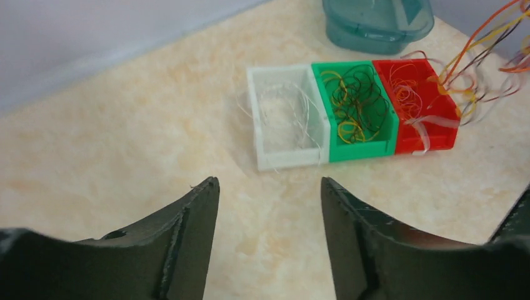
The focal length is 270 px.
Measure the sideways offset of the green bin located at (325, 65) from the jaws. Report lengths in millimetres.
Roughly 102 millimetres right.

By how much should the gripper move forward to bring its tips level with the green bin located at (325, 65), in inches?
Still 14.0 inches.

